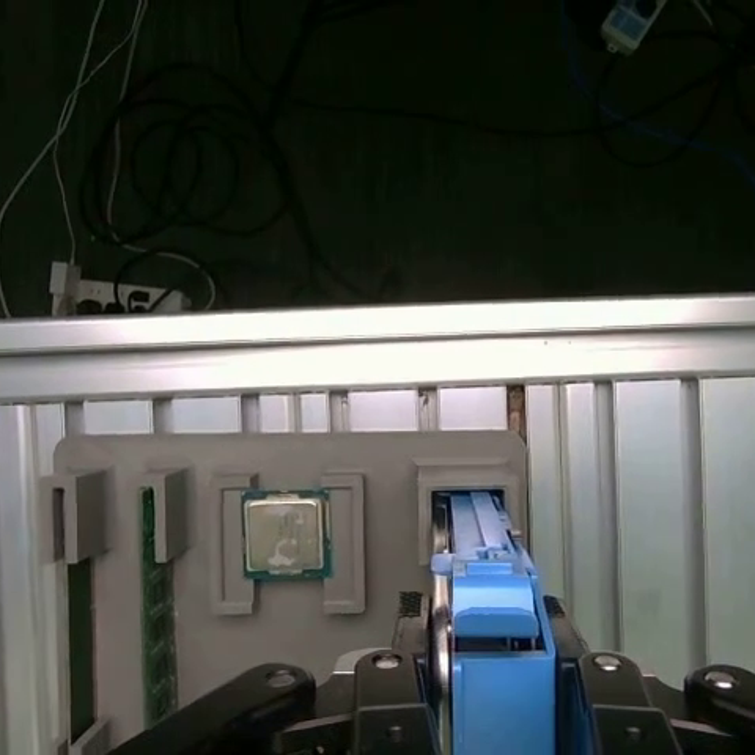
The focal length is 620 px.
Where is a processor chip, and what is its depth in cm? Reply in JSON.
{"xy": [287, 537], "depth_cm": 26.1}
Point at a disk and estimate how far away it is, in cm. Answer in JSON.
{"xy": [477, 534], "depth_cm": 18.4}
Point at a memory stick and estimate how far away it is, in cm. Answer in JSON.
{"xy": [156, 604], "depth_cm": 25.5}
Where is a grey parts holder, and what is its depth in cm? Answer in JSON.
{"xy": [365, 456], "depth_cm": 27.4}
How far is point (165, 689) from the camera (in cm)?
26.0
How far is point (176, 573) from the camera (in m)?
0.271
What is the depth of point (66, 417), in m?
0.278
